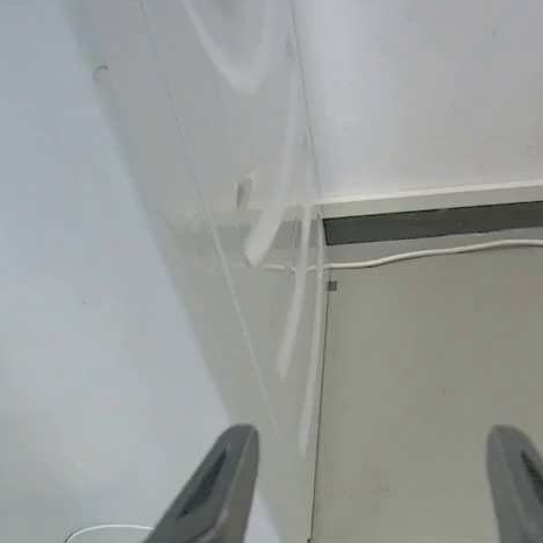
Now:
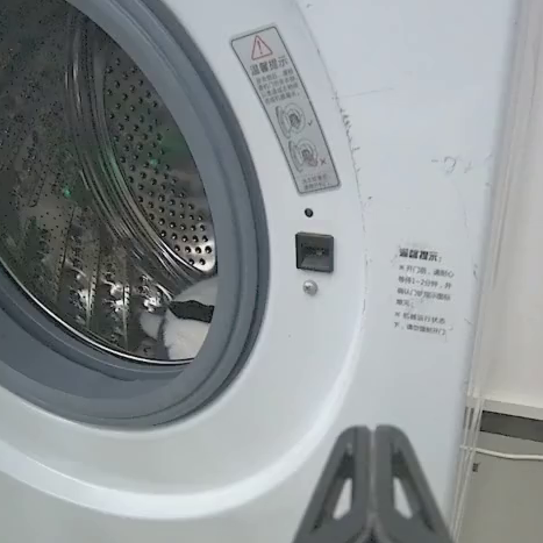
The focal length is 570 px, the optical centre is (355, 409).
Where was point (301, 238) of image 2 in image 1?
out of view
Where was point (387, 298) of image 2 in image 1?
out of view
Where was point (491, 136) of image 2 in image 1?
out of view
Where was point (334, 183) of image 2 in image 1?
out of view
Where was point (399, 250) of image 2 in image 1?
out of view
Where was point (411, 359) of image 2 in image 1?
out of view
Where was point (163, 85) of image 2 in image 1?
out of view
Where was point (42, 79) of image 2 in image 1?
out of view
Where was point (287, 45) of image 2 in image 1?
out of view
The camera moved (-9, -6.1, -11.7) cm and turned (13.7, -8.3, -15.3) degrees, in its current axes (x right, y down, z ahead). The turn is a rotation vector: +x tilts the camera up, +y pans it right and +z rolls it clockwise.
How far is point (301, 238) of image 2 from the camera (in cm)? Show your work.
Same point in image 1: out of view, so can't triangulate
Depth ≈ 32.4 cm
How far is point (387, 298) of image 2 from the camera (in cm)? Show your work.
Same point in image 1: out of view, so can't triangulate
Depth ≈ 30.9 cm
